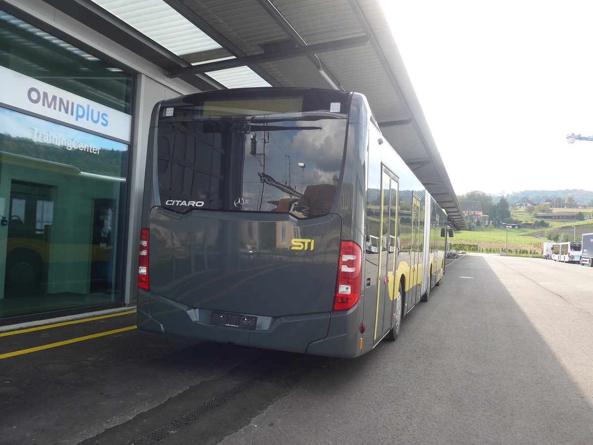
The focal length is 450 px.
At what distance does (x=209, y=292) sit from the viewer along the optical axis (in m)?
4.48

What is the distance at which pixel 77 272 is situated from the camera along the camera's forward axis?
789cm

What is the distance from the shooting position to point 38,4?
656 cm

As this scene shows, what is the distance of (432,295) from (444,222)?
17.5 ft

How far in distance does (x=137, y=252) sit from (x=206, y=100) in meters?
5.01

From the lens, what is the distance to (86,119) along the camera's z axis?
7.64 meters

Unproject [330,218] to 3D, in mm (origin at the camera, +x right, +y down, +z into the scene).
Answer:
(315, -34, 4164)

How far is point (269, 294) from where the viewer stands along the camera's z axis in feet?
14.1

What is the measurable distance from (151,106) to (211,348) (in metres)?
5.37

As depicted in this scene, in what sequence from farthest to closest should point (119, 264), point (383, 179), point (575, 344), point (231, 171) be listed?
point (119, 264)
point (575, 344)
point (383, 179)
point (231, 171)

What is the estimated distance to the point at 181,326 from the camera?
4570mm

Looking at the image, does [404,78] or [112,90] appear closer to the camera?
[112,90]

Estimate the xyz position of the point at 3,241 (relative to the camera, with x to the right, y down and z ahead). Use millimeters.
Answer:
(-4186, 265, 6480)

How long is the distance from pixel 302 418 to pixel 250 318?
1.06 meters

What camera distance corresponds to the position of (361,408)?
4004 mm

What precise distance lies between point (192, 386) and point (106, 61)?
6.25m

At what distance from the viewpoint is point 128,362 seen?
5.00 meters

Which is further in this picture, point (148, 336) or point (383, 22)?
point (383, 22)

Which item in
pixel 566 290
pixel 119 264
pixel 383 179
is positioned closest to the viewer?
pixel 383 179

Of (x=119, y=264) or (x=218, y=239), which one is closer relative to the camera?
(x=218, y=239)

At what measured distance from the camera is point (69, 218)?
765 cm

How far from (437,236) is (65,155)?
11.1m

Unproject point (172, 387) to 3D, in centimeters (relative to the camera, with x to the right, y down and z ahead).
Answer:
(-117, 156, 429)
